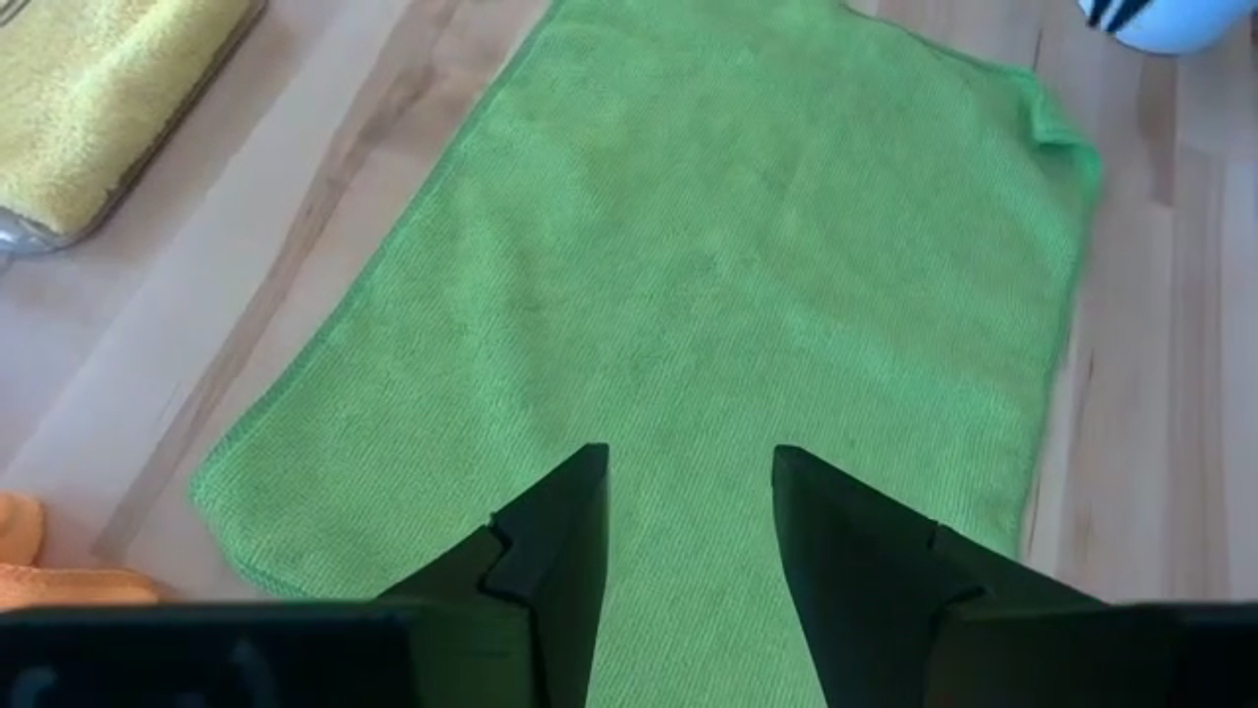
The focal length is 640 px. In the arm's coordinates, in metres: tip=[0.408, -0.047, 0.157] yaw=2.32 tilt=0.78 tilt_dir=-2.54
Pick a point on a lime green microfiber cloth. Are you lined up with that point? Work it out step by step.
Lime green microfiber cloth: at (732, 252)
Where the gripper would land if it went straight down: (608, 568)
Gap right in the picture ~ 0.054 m
Gap up in the picture ~ 0.139 m
Picture right, in the arm's axes = (cos(yaw), sin(yaw)) = (cos(2.32), sin(2.32)) = (-0.681, 0.732)
Picture up, in the arm's axes = (-sin(yaw), cos(yaw)) = (-0.732, -0.681)
Move = gap right * picture right + gap up * picture up = 0.054 * (-0.681, 0.732) + 0.139 * (-0.732, -0.681) = (-0.139, -0.055) m
New position = tip + move = (0.408, -0.047) + (-0.139, -0.055) = (0.269, -0.102) m
Distance to move = sqrt((-0.139)**2 + (-0.055)**2) = 0.149 m
Lined up (within 0.02 m)? 0.149 >= 0.02, so no
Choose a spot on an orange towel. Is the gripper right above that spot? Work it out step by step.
Orange towel: at (32, 587)
Where the gripper would land if it went straight down: (608, 568)
Gap right in the picture ~ -0.183 m
Gap up in the picture ~ -0.010 m
Picture right, in the arm's axes = (cos(yaw), sin(yaw)) = (cos(2.32), sin(2.32)) = (-0.681, 0.732)
Picture up, in the arm's axes = (-sin(yaw), cos(yaw)) = (-0.732, -0.681)
Move = gap right * picture right + gap up * picture up = -0.183 * (-0.681, 0.732) + (-0.010) * (-0.732, -0.681) = (0.132, -0.127) m
New position = tip + move = (0.408, -0.047) + (0.132, -0.127) = (0.540, -0.174) m
Distance to move = sqrt(0.132**2 + (-0.127)**2) = 0.183 m
Lined up (within 0.02 m)? 0.183 >= 0.02, so no
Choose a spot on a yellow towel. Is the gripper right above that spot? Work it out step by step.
Yellow towel: at (107, 59)
Where the gripper would land if it went straight down: (608, 568)
Gap right in the picture ~ -0.223 m
Gap up in the picture ~ 0.203 m
Picture right, in the arm's axes = (cos(yaw), sin(yaw)) = (cos(2.32), sin(2.32)) = (-0.681, 0.732)
Picture up, in the arm's axes = (-sin(yaw), cos(yaw)) = (-0.732, -0.681)
Move = gap right * picture right + gap up * picture up = -0.223 * (-0.681, 0.732) + 0.203 * (-0.732, -0.681) = (0.003, -0.301) m
New position = tip + move = (0.408, -0.047) + (0.003, -0.301) = (0.411, -0.348) m
Distance to move = sqrt(0.003**2 + (-0.301)**2) = 0.301 m
Lined up (within 0.02 m)? 0.301 >= 0.02, so no
